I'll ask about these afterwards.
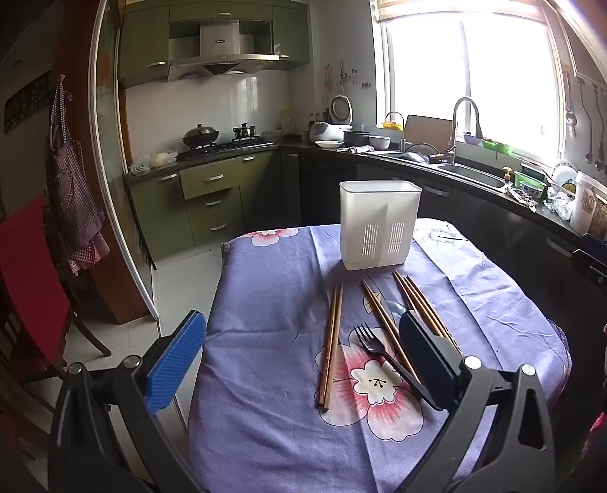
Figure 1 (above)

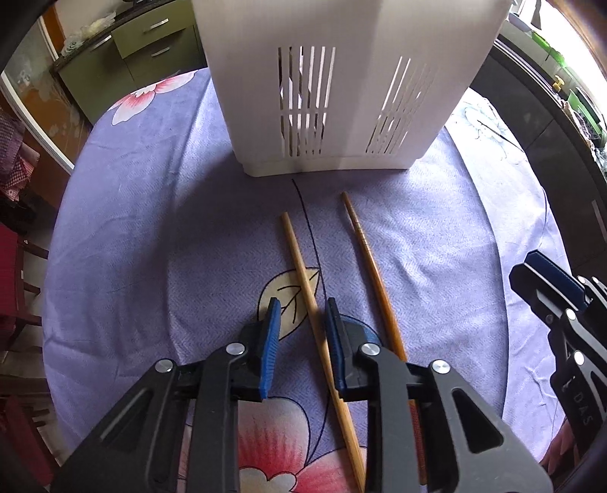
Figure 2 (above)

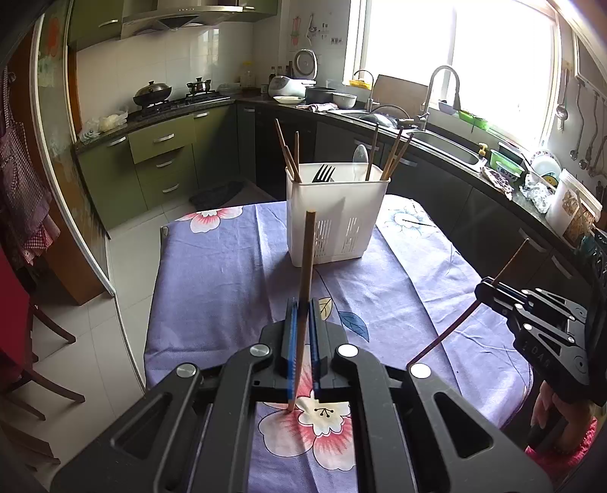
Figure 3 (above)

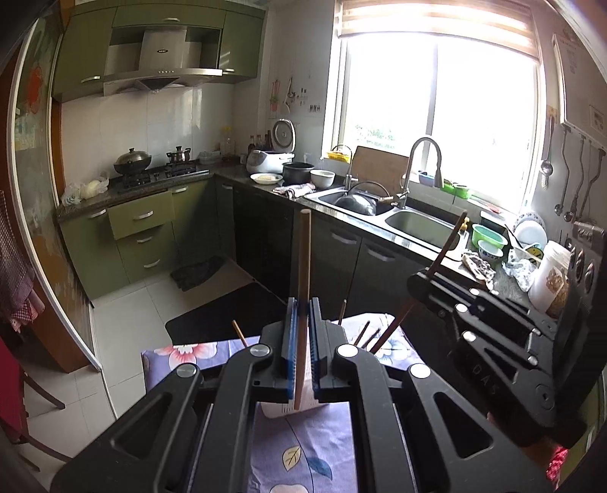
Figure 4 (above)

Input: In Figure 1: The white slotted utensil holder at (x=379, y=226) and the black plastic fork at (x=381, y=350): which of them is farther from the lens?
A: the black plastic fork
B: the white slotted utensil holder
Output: B
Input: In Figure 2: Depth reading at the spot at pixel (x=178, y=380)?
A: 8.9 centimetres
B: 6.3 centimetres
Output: B
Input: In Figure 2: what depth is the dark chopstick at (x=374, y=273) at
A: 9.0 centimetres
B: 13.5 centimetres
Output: B
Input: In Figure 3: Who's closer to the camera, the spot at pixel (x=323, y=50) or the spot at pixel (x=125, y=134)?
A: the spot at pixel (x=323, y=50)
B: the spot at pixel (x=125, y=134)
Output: B
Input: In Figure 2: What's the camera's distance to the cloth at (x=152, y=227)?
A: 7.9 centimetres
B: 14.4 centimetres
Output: B
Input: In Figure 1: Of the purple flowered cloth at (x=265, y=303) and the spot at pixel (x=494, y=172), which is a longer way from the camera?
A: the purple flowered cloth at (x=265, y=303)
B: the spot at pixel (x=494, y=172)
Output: B
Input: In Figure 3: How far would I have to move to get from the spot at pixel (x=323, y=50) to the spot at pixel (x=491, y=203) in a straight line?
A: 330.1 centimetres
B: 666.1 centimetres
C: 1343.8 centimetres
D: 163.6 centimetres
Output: D
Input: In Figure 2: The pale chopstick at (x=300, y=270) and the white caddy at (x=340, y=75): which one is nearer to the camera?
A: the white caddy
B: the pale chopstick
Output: A
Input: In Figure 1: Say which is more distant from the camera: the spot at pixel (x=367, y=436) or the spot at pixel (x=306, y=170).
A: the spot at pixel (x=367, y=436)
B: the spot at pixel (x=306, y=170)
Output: B
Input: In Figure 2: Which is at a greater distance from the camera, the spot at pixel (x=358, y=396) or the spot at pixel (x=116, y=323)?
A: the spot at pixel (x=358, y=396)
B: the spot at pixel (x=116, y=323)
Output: B
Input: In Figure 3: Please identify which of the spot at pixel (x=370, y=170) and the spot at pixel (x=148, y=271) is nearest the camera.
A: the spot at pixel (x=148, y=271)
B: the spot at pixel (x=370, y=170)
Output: B
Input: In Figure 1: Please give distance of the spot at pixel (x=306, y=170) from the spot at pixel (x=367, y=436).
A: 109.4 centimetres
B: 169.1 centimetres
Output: B
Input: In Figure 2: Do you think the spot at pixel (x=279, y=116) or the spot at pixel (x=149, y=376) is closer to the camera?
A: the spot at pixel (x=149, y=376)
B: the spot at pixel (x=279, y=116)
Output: A
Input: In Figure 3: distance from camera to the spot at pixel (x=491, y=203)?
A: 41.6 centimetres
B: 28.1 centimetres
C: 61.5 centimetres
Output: C
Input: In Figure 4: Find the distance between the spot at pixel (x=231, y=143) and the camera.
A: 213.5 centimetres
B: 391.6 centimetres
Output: A
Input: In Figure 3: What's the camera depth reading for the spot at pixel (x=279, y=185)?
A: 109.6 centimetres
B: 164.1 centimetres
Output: B
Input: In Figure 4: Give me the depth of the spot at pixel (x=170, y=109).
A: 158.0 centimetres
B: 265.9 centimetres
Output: A
